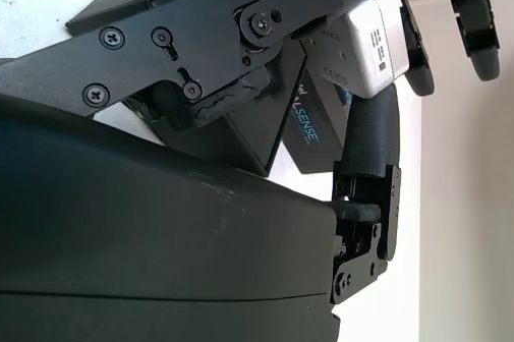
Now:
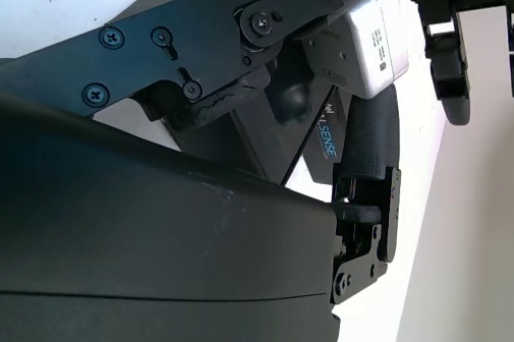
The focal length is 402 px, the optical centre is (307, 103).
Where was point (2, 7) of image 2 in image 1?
out of view
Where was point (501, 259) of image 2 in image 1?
[502, 232]
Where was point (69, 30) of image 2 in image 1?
[33, 30]
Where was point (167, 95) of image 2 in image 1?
on the gripper
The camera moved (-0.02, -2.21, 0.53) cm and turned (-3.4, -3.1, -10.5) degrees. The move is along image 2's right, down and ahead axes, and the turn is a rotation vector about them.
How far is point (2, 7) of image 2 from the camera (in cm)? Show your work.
Match in image 1: out of view, so can't triangulate
Depth by eye ≈ 10.3 cm
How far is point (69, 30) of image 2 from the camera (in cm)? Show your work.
Match in image 1: (33, 30)
Lens distortion: small
Corrected for the turn = (33, 30) rotated by (3.4, 3.1, 10.5) degrees = (79, -38)
Shift in y = -38 - 30 = -68 px
Pixels from centre = -38 - 103 = -141 px
Depth = (focal length * move down - pixels from centre * move ahead) / shift = (402 * (-2.21) - (-141) * 0.53) / (-68) = (-888.42 - (-74.73)) / (-68) = -813.69 / (-68) = 12.0 cm
